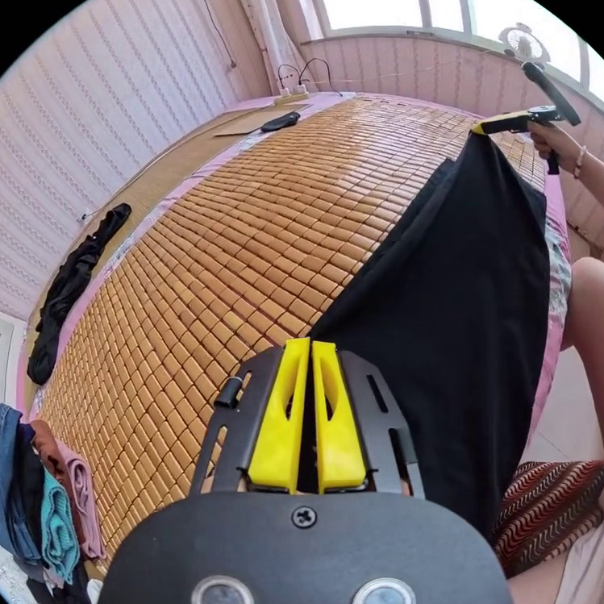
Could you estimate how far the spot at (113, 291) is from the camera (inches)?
18.8
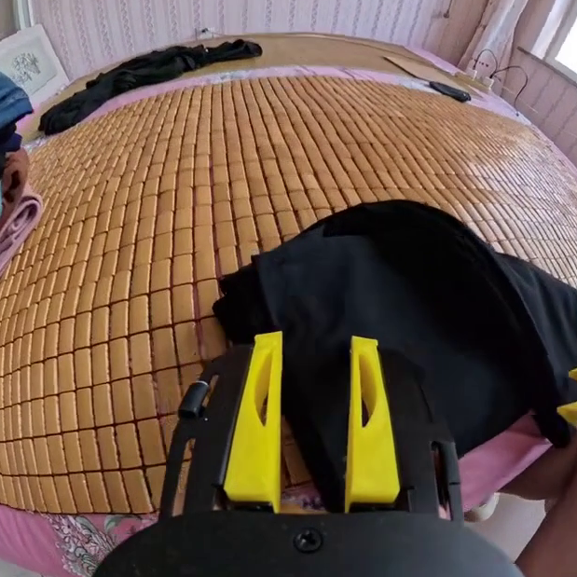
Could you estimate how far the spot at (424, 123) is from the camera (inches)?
19.1
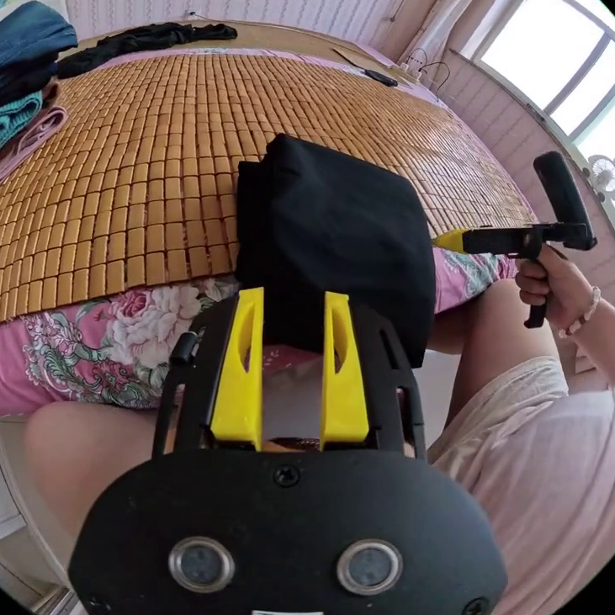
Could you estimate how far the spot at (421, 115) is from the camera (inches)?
25.8
